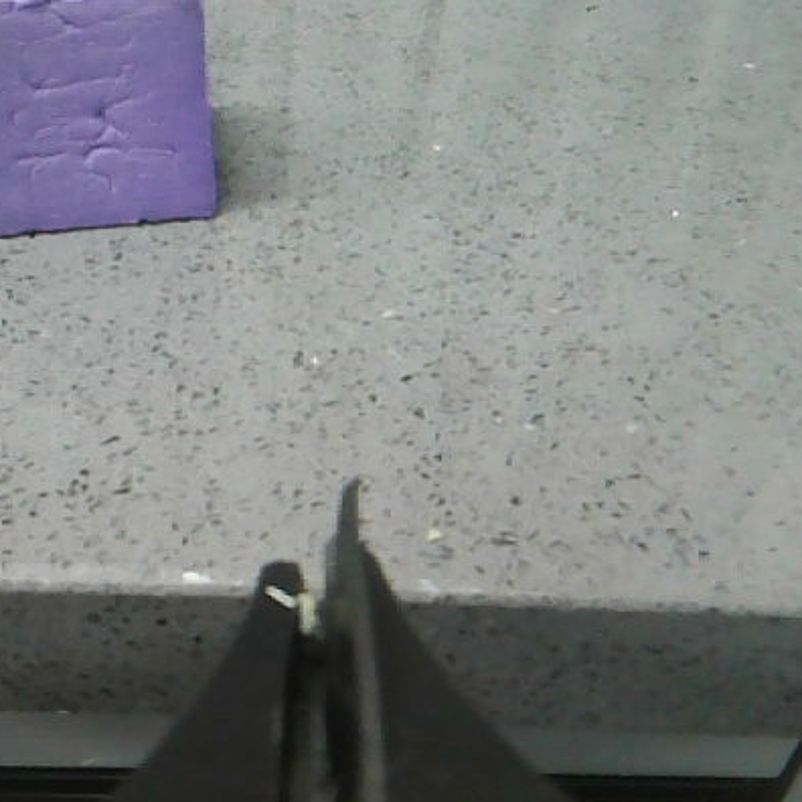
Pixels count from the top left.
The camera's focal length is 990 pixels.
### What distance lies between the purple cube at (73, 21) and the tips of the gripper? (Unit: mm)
162

